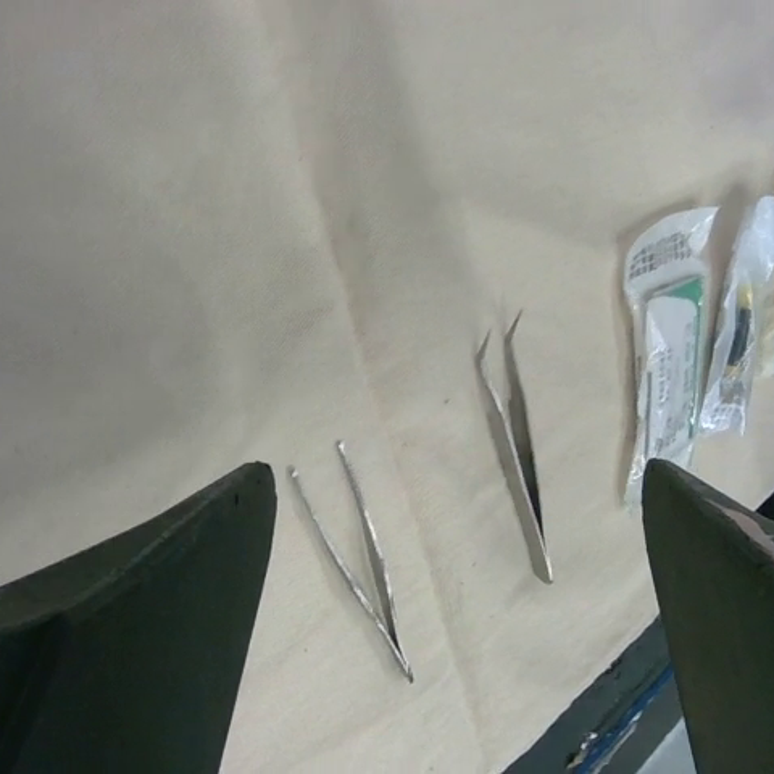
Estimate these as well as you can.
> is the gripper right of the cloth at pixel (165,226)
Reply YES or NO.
YES.
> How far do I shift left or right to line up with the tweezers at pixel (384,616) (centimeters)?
Left 2.4 cm.
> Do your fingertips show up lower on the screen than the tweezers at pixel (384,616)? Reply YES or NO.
NO.
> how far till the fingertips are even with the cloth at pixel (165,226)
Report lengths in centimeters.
About 4.0 cm.
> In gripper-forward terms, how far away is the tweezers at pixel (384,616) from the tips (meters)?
About 0.007 m.
